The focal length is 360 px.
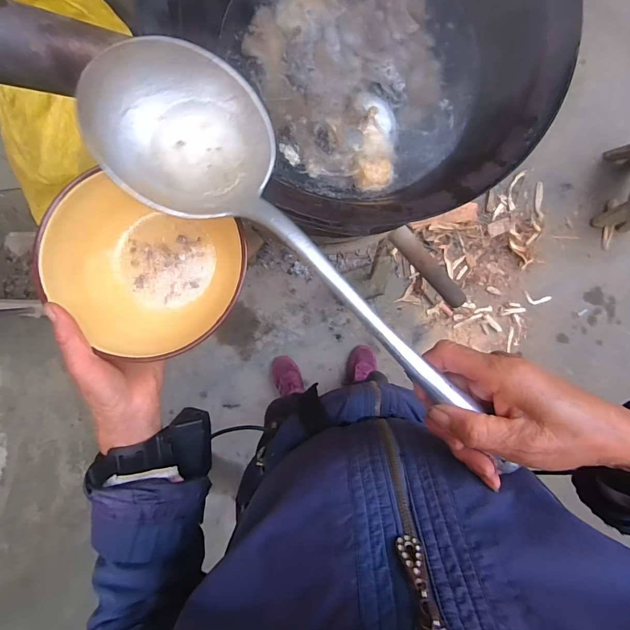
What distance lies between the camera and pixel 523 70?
38.7 cm

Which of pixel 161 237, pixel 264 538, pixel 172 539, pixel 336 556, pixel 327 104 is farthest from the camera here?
pixel 327 104

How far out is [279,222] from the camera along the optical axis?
0.755 feet

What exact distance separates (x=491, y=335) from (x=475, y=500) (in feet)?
3.855

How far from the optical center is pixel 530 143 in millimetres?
362

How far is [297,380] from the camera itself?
1174 millimetres

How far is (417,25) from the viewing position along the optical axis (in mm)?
449

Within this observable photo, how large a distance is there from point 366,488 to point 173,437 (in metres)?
0.191

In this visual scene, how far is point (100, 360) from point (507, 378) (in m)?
0.309

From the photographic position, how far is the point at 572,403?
0.649 ft

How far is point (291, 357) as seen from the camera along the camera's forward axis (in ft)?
3.990

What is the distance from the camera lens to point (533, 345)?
4.239 feet

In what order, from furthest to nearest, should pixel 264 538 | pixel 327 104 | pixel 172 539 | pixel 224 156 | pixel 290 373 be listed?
pixel 290 373
pixel 327 104
pixel 172 539
pixel 224 156
pixel 264 538

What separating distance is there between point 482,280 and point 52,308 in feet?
4.349

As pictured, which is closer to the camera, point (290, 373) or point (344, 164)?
point (344, 164)

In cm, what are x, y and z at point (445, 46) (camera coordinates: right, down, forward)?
(16.2, -33.4, 44.8)

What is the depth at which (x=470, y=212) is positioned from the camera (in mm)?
1267

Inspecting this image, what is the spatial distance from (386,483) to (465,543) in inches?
2.18

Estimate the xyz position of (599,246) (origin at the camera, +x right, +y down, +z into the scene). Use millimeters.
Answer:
(1038, -248, 1313)

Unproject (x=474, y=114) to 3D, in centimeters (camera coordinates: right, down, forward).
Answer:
(19.7, -24.7, 44.5)

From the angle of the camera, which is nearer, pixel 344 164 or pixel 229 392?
pixel 344 164

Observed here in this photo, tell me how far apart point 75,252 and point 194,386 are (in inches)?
36.29

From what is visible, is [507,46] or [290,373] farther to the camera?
[290,373]
